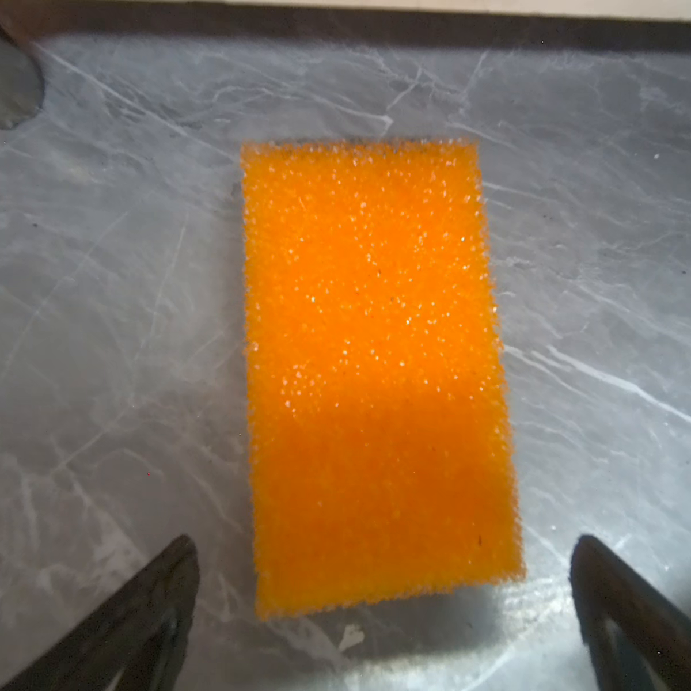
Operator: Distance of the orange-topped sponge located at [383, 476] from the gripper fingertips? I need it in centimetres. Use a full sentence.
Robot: The orange-topped sponge located at [383, 476] is located 1.9 cm from the end effector's fingertips.
